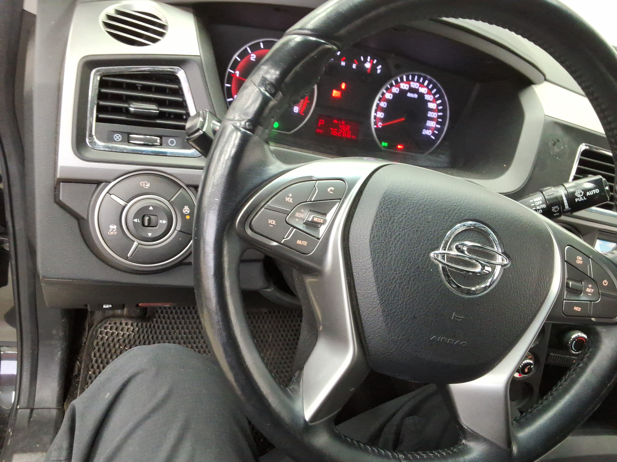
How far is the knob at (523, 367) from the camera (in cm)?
71.5
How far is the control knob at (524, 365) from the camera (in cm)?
71.5
